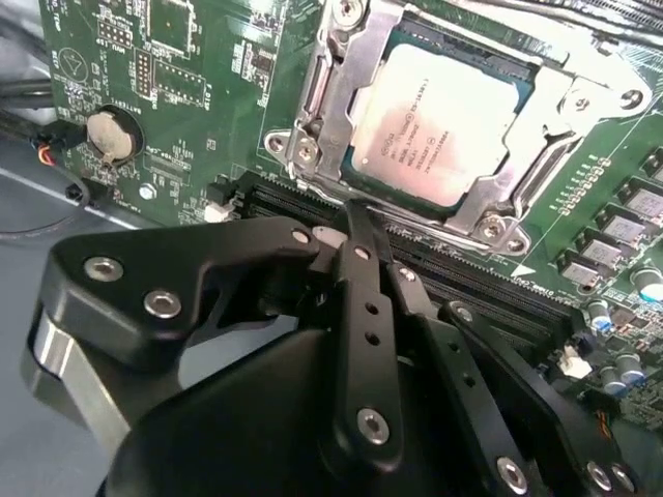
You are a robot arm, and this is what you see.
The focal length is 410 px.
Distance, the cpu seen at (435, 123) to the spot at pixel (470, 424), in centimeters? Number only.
8.5
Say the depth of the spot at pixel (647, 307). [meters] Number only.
0.149
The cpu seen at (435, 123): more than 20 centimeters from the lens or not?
no
